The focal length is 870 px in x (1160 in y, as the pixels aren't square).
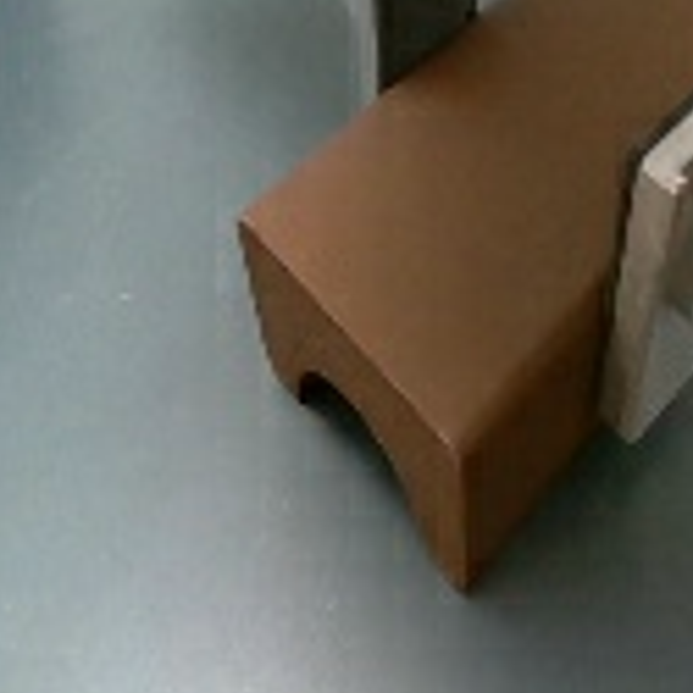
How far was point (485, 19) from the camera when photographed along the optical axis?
148 mm

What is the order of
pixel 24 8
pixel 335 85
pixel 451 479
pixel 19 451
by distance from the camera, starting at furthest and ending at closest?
pixel 24 8, pixel 335 85, pixel 19 451, pixel 451 479

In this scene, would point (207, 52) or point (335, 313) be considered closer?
point (335, 313)

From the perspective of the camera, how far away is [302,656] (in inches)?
5.06

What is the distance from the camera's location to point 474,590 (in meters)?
0.13

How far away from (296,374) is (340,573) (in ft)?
0.08

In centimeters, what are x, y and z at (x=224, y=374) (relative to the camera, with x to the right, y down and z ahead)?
(-2.1, 0.4, 15.6)

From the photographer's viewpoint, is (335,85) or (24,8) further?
(24,8)

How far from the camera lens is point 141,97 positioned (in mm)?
195

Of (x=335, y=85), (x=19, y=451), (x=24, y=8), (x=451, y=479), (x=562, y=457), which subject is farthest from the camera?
(x=24, y=8)

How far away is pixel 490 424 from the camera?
109 mm

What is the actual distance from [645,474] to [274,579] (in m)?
0.06

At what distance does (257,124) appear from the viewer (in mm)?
187

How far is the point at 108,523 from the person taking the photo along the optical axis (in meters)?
0.14

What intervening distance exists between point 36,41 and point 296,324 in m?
0.11

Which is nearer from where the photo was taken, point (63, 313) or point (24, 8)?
point (63, 313)

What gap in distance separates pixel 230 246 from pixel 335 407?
0.04 meters

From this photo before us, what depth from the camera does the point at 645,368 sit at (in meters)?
0.11

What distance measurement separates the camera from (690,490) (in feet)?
0.44

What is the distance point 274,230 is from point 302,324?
11mm

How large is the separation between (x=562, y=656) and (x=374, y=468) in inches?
1.52

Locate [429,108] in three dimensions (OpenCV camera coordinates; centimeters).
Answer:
(1.3, -2.8, 13.8)

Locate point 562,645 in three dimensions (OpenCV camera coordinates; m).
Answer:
(0.032, 0.033, 0.124)
